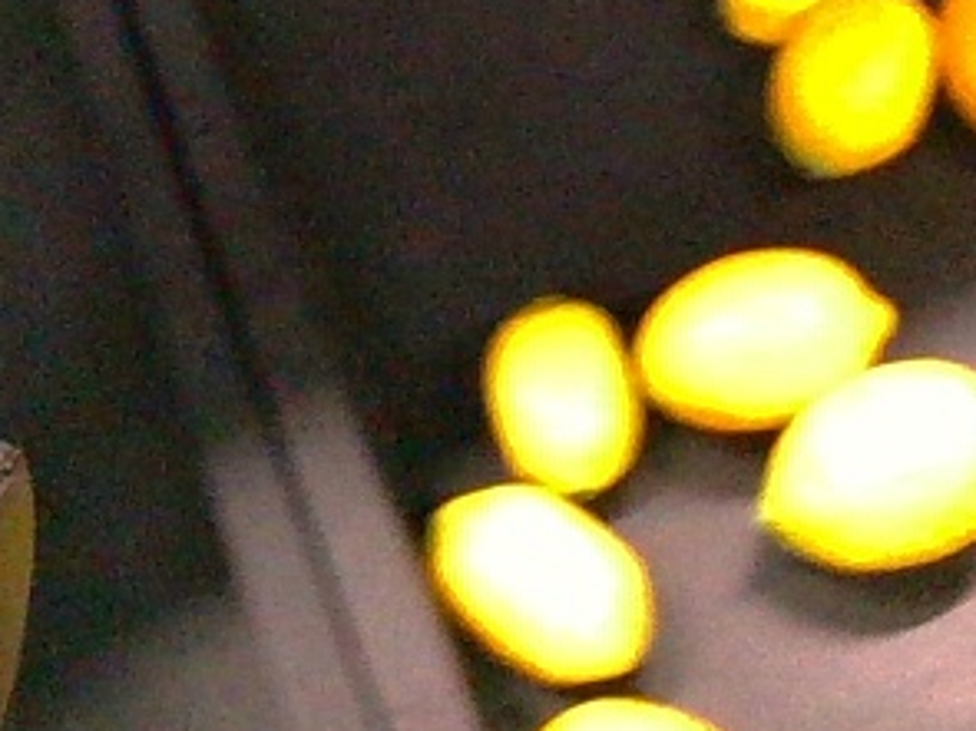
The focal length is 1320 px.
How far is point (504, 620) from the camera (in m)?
0.43
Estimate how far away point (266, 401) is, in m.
0.49
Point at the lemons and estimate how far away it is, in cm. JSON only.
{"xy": [891, 464], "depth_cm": 42.3}
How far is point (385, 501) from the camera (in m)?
0.45
